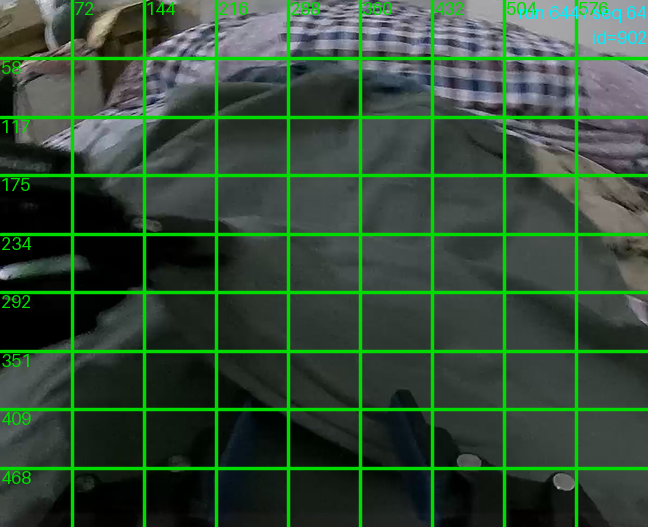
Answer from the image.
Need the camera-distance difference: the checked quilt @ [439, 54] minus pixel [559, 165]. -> About 26.7cm
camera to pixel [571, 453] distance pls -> About 10.3cm
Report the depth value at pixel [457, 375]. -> About 13.6cm
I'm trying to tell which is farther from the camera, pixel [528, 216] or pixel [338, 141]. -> Pixel [338, 141]
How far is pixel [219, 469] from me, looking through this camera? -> About 6.9cm
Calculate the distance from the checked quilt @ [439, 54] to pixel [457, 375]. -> About 65.5cm
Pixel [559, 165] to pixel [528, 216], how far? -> About 13.9cm
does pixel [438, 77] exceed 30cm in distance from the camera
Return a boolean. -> True
